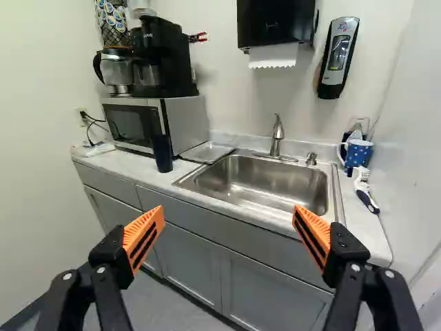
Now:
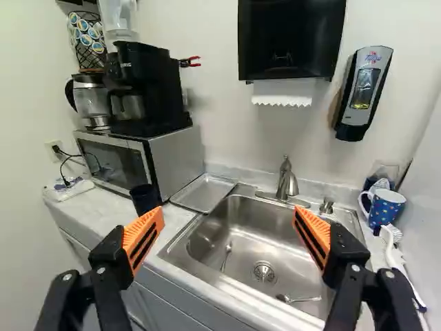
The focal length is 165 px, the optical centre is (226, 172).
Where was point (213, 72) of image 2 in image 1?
[217, 48]
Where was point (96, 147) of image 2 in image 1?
[118, 110]
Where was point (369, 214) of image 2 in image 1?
[345, 161]
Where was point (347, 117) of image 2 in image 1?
[326, 78]
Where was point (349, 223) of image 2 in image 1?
[329, 171]
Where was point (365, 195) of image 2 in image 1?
[342, 146]
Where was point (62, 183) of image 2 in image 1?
[88, 144]
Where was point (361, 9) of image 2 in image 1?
out of view
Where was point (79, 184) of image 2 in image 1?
[102, 146]
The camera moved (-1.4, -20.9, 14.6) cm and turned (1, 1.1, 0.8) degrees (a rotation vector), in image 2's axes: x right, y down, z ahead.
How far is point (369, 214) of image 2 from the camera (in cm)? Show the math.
Match in image 1: (345, 161)
Lens distortion: small
Without the rotation = (345, 161) rotated by (-1, -1.1, -0.8) degrees = (340, 162)
Shift in y = 162 - 214 = -52 px
Pixels from centre = 162 - 172 = -10 px
Depth = (focal length * move down - pixels from centre * move ahead) / shift = (165 * (-20.9) - (-10) * 14.6) / (-52) = (-3448.5 - (-146)) / (-52) = -3302.5 / (-52) = 63.5 cm
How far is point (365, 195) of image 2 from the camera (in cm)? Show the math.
Match in image 1: (342, 146)
Lens distortion: small
Without the rotation = (342, 146) rotated by (-1, -1.1, -0.8) degrees = (337, 148)
Shift in y = 148 - 195 = -47 px
Pixels from centre = 148 - 172 = -24 px
Depth = (focal length * move down - pixels from centre * move ahead) / shift = (165 * (-20.9) - (-24) * 14.6) / (-47) = (-3448.5 - (-350.4)) / (-47) = -3098.1 / (-47) = 65.9 cm
